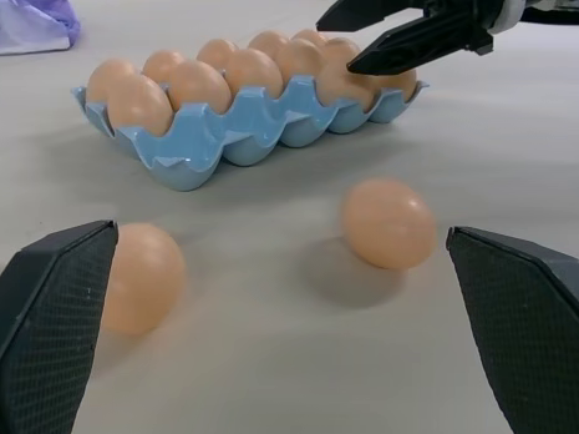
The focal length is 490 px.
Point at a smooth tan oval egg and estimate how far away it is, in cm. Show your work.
Location: (250, 69)
Edges: (226, 68), (280, 75)
Size in pixels = √((280 - 226)² + (75 - 68)²) = 54 px
Physical size ≈ 3.8 cm
Depth = focal length × physical size / size in pixels = 490 × 3.8 / 54 = 34.5 cm
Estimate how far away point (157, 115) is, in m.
0.294
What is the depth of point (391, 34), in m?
0.313
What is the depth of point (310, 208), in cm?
27.6
